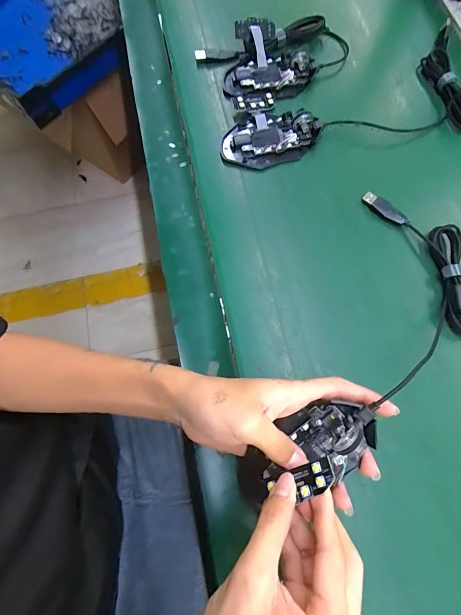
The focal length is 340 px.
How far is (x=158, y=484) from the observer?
1.488ft

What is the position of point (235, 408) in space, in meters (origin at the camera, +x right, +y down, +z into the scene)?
(0.004, 0.071, 0.242)

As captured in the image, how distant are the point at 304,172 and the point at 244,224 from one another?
0.310 ft

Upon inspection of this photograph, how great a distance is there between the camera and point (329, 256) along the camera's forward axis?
35.7 cm

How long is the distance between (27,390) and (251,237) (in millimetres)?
259

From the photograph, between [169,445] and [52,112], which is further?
[52,112]

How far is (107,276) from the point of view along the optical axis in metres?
1.124

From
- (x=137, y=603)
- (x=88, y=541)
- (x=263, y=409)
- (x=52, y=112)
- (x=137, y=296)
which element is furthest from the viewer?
(x=137, y=296)

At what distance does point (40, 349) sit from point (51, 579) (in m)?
0.190

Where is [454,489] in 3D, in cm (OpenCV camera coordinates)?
(20.2, 16.3, 30.5)

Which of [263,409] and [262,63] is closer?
[263,409]

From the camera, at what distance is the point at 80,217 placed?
3.891ft

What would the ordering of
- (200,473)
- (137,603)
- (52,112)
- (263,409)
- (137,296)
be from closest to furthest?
(263,409) → (200,473) → (137,603) → (52,112) → (137,296)

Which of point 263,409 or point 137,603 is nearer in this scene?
point 263,409

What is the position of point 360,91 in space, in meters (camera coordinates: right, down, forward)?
(0.240, -0.400, 0.604)

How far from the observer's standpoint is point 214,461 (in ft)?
0.995

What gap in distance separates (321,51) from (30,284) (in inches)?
43.92

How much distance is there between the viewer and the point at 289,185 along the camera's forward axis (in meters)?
0.376

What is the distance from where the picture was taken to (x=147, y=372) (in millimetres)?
283

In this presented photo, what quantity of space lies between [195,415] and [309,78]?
415 mm

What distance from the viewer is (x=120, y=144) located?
3.374 ft

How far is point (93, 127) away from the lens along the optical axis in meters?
0.960

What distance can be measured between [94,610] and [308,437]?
11.74 inches
